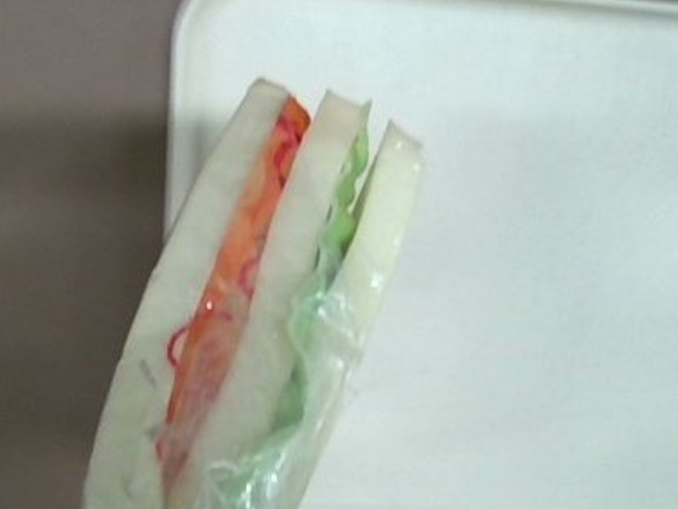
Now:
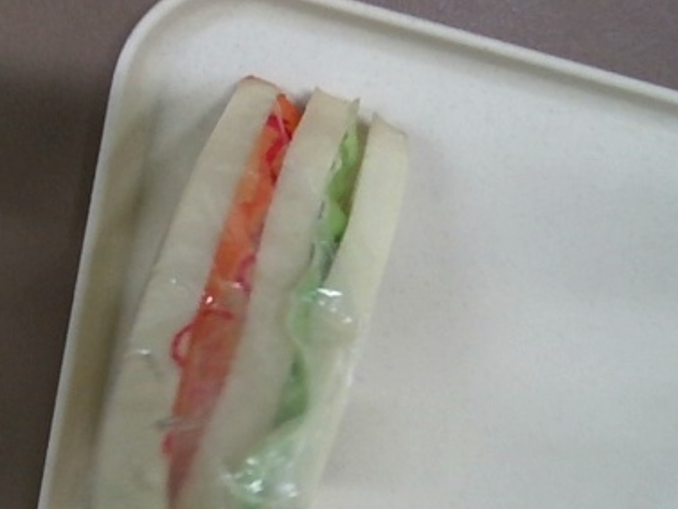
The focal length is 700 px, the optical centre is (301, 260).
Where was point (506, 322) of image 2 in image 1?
[470, 180]
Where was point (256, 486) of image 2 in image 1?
moved
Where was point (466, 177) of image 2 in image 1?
[425, 82]
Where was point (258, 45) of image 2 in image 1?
[270, 16]
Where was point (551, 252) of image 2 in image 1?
[493, 125]
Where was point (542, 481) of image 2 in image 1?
[516, 291]
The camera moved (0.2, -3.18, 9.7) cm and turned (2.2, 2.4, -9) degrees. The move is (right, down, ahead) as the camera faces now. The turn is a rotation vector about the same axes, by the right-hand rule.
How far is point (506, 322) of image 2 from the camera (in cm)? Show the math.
In image 1: (470, 180)
Lens distortion: small
Corrected for the turn = (470, 180) rotated by (-2.2, -2.4, 9) degrees = (447, 232)
Parallax in y = 232 − 322 = -90 px
Pixels from centre = 232 − 260 = -28 px
Depth = (focal length × move down − pixels from centre × move ahead) ÷ parallax = (700 × (-3.18) − (-28) × 9.7) ÷ (-90) = (-2226 − (-271.6)) ÷ (-90) = -1954.4 ÷ (-90) = 21.7 cm
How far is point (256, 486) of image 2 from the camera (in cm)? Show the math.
In image 1: it moved, so can't triangulate
Estimated depth ≈ 12.7 cm
